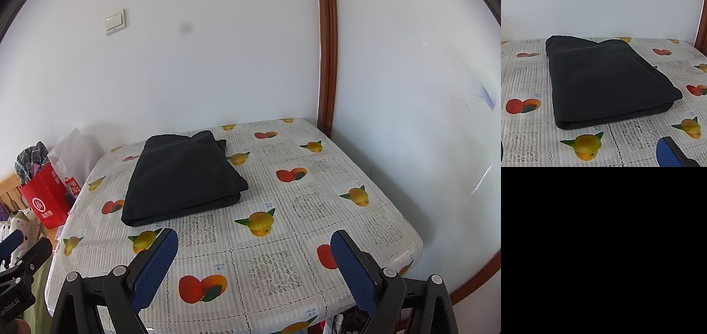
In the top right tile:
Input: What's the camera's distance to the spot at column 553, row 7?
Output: about 657 millimetres
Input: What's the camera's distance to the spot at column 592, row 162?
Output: about 321 millimetres
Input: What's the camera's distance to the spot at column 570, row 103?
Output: about 396 millimetres
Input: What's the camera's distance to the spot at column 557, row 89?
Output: about 431 millimetres
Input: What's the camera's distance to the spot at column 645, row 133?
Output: about 385 millimetres
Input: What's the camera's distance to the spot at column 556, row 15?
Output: about 678 millimetres
